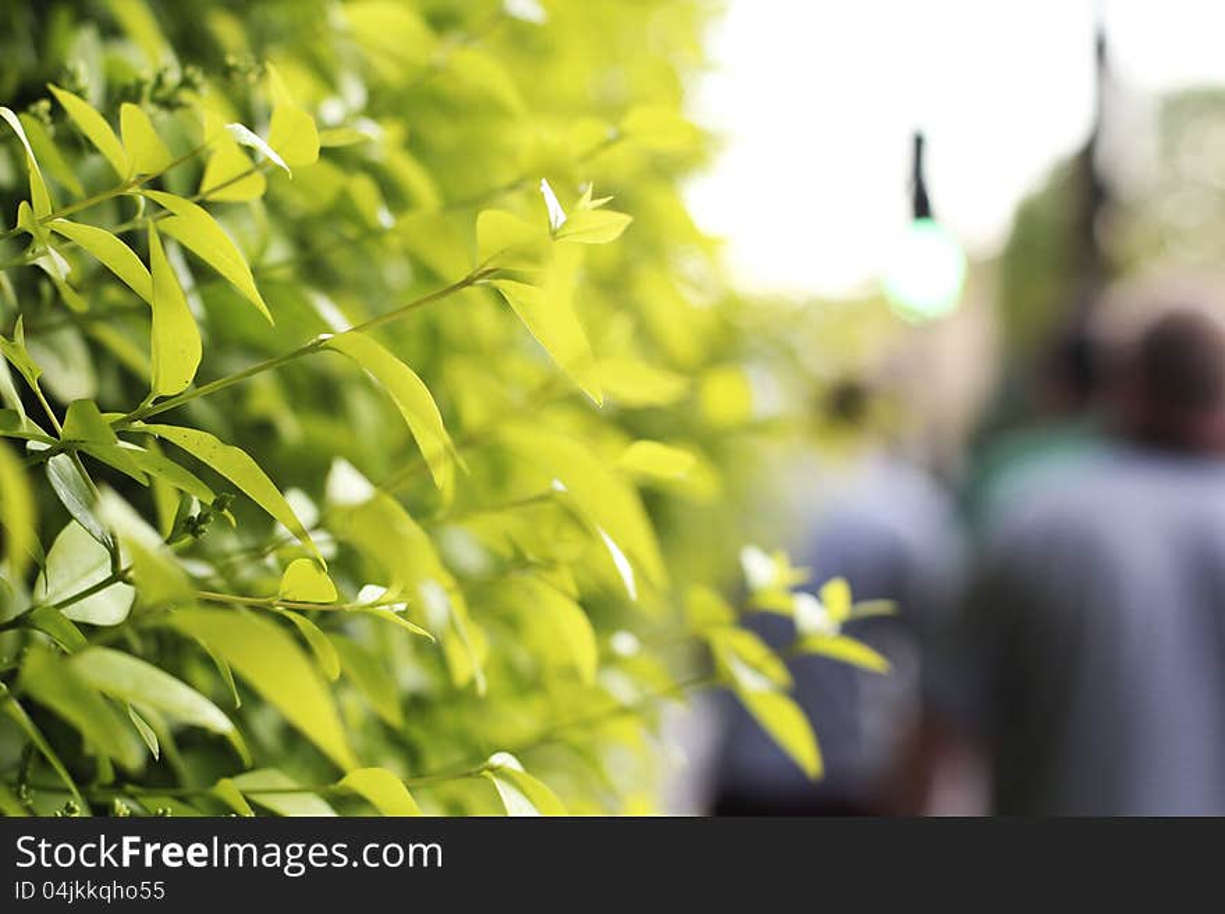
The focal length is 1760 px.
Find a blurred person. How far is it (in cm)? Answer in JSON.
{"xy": [842, 699], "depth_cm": 352.9}
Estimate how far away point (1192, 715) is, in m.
2.713
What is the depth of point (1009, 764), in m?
2.907
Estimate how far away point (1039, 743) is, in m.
2.834
